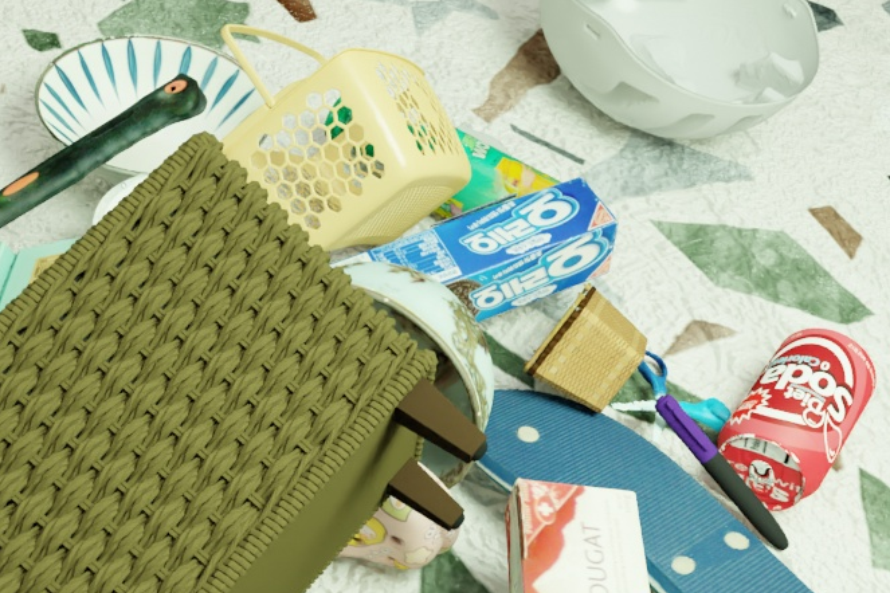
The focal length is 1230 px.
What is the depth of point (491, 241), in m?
0.858
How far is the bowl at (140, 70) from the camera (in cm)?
95.2
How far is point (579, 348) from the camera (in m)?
0.834
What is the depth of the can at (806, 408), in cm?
87.3
